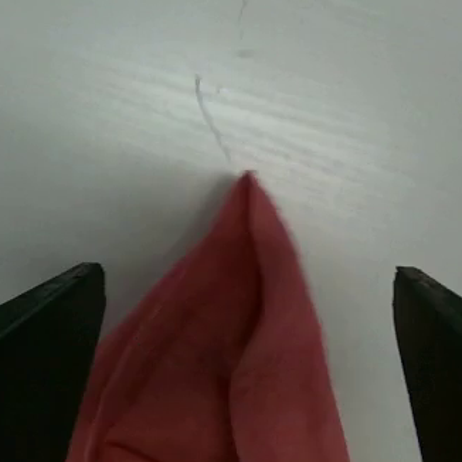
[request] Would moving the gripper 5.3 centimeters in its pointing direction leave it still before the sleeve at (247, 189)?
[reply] yes
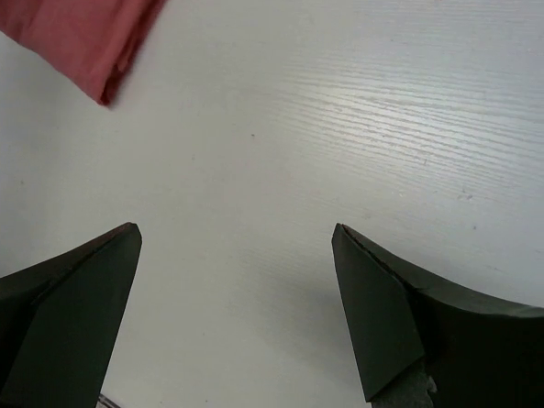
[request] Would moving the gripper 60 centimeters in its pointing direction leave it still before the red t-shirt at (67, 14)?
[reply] no
